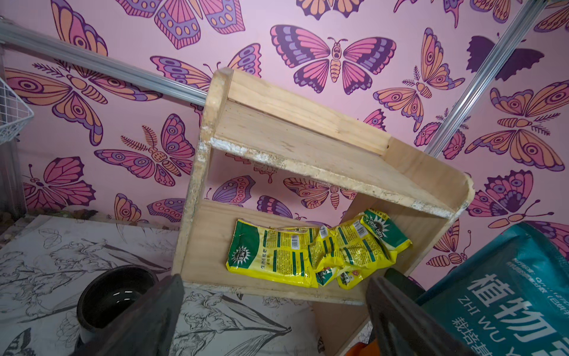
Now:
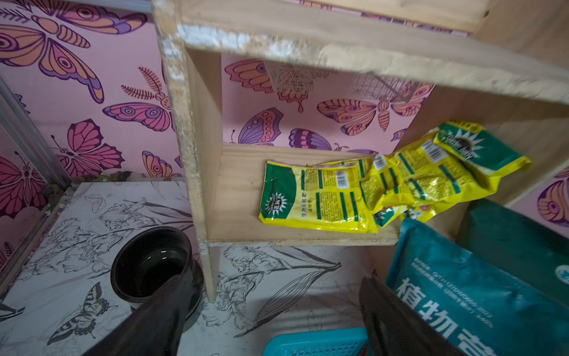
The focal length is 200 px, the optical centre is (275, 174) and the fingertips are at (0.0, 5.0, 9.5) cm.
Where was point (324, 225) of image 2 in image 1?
[278, 277]
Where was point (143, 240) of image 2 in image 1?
[115, 276]
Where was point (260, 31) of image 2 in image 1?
[252, 147]
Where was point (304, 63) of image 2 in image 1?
[273, 165]
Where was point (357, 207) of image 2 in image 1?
[304, 265]
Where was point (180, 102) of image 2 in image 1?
[197, 173]
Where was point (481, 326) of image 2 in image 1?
out of view
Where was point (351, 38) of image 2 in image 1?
[300, 156]
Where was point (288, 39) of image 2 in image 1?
[266, 153]
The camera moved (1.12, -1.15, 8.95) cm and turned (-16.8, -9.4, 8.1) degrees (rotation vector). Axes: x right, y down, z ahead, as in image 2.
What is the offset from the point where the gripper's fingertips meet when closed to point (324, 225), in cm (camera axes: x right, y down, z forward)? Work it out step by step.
Match in image 1: (278, 277)
Lens distortion: small, but non-square pixels can throw off triangulation
Depth by eye ≈ 26.8 cm
Right of the camera ≈ 6.6 cm
Down from the camera ≈ 6.4 cm
From the fingertips = (right, down, depth) − fingertips = (6.6, 6.4, 26.8) − (0.0, 5.0, 9.5) = (6.6, 1.4, 17.3) cm
Between the fingers? no
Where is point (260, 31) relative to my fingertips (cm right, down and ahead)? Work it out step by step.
Match in image 1: (252, 147)
Lens distortion: small, but non-square pixels can throw off triangulation
Depth by eye ≈ 11.6 cm
Right of the camera ≈ -0.9 cm
Down from the camera ≈ -7.8 cm
From the fingertips = (right, down, depth) − fingertips = (-0.9, -7.8, 11.6) − (0.0, 5.0, 9.5) = (-0.9, -12.8, 2.1) cm
Between the fingers? no
